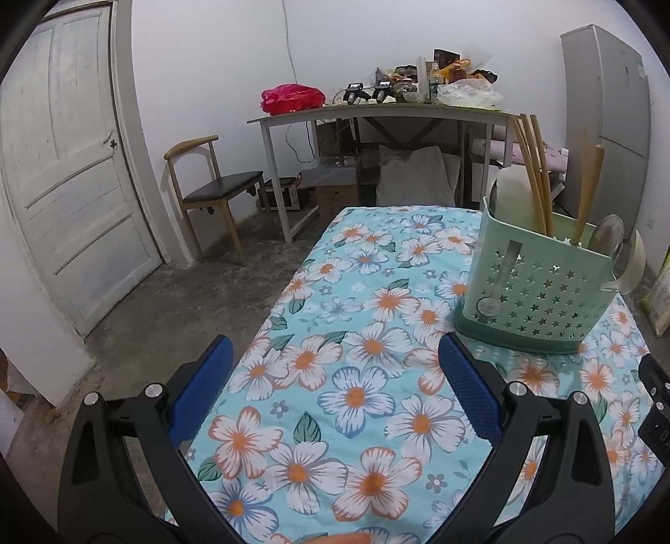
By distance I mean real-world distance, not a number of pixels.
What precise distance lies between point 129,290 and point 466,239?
5.760 feet

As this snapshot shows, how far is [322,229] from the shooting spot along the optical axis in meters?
1.58

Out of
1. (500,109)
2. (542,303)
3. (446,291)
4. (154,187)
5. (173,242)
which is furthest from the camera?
(173,242)

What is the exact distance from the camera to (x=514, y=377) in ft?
0.65

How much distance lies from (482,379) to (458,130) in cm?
193.2

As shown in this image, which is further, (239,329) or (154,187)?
(154,187)

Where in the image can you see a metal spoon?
(607,239)

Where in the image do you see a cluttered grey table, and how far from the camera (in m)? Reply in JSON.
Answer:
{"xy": [377, 113], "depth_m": 0.883}

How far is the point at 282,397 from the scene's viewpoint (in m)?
0.22

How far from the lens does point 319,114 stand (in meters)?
0.96

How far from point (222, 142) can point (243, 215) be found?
0.58m

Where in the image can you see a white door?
(63,168)

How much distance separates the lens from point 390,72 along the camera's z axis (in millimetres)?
1493

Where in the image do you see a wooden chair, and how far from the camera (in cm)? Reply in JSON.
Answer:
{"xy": [210, 184], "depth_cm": 132.6}

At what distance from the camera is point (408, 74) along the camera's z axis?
1.48 m

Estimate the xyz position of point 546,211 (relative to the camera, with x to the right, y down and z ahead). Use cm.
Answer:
(20.1, -5.2, 18.2)

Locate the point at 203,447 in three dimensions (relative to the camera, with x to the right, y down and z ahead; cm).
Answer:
(-12.9, 17.5, 17.7)

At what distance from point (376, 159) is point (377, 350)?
4.832 feet

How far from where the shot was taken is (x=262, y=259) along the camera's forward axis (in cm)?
136.8

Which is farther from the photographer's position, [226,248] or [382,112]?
[226,248]

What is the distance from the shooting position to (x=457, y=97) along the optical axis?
797mm
